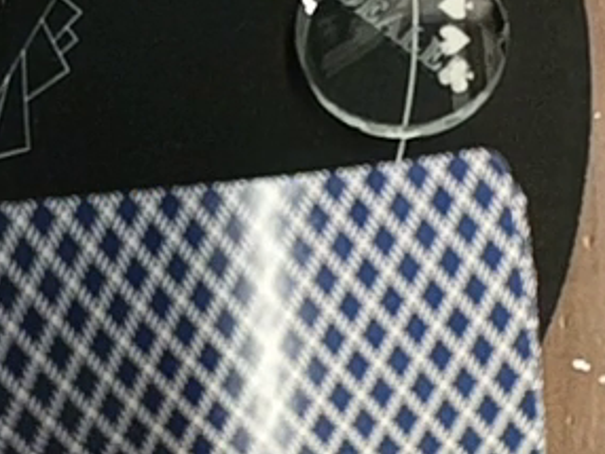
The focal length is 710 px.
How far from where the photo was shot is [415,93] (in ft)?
0.617

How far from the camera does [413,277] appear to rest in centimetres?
6.2

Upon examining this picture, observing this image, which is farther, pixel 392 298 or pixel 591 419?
pixel 591 419

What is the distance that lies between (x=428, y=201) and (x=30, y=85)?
0.627 ft

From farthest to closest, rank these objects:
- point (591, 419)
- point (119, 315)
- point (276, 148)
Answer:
point (276, 148) > point (591, 419) > point (119, 315)

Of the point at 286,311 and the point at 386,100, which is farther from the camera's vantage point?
the point at 386,100

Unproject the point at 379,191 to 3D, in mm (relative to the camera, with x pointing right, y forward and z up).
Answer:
(7, 61, 3)

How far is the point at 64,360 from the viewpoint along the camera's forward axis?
5.7 cm

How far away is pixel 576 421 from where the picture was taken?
171 mm

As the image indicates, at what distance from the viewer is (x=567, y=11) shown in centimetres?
19.0

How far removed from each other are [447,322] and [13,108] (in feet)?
0.639

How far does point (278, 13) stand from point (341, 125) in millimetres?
42

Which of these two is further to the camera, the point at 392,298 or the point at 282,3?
the point at 282,3

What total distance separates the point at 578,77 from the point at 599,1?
0.090 feet

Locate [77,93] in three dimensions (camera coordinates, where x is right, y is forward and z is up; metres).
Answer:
(-0.071, 0.214, 0.041)

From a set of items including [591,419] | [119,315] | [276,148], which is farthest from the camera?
[276,148]

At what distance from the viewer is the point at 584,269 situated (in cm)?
17.8

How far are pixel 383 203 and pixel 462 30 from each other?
143 millimetres

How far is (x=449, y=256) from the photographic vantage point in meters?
0.063

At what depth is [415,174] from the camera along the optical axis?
0.062m

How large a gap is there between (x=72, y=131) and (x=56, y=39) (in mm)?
35

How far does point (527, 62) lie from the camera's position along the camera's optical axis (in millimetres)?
189

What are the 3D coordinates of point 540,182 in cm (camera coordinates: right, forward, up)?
(6.3, 18.2, 1.1)
